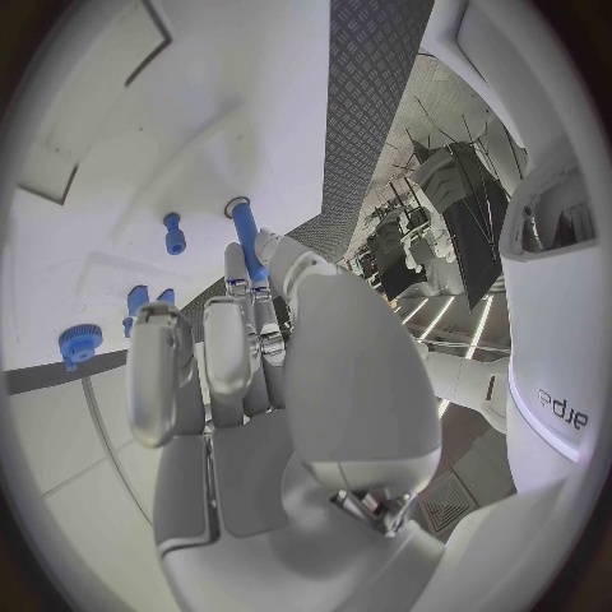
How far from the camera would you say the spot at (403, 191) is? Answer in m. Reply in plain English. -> Maybe 2.032 m.
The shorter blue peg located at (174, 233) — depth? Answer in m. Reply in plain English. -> Somewhere near 0.088 m.
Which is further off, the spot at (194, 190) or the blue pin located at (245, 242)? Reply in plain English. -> the blue pin located at (245, 242)
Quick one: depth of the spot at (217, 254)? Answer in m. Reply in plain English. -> 0.170 m from the camera.
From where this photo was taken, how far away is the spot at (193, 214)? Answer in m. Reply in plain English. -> 0.102 m from the camera.
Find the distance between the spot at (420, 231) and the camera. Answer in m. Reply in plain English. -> Approximately 2.207 m.
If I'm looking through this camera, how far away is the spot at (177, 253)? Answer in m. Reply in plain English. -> I'd say 0.094 m.
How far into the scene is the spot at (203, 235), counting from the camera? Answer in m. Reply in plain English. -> 0.128 m from the camera.
